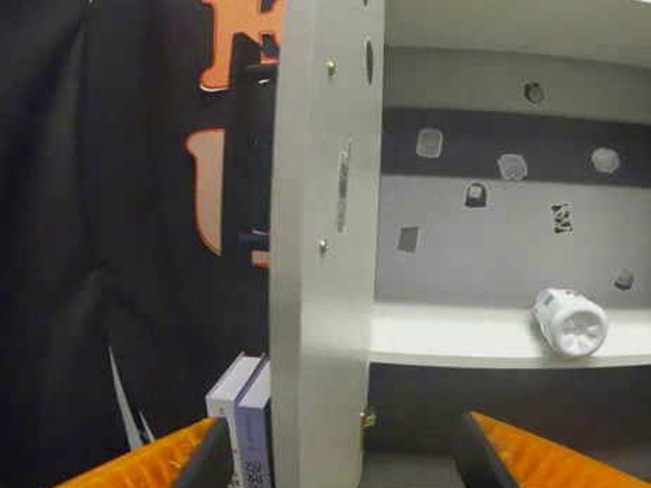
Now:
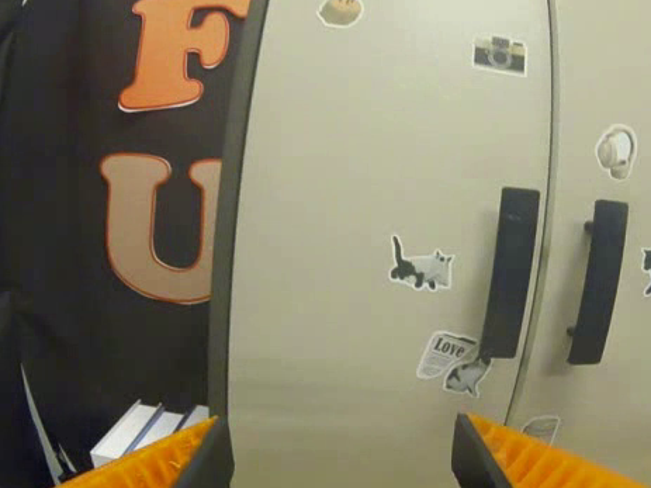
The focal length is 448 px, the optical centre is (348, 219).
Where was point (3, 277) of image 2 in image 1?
[89, 254]
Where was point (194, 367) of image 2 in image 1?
hidden
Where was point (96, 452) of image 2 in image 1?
[204, 393]
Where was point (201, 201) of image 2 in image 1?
hidden
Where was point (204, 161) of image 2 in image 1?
hidden
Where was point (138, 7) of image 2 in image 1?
out of view
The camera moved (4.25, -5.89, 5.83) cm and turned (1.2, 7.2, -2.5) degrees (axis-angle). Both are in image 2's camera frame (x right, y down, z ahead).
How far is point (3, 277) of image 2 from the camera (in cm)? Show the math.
Same point in image 1: (89, 254)
Lens distortion: too large to triangulate
Depth ≈ 71.6 cm
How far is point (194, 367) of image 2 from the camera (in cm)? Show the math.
Same point in image 1: hidden, so can't triangulate
Depth ≈ 81.0 cm
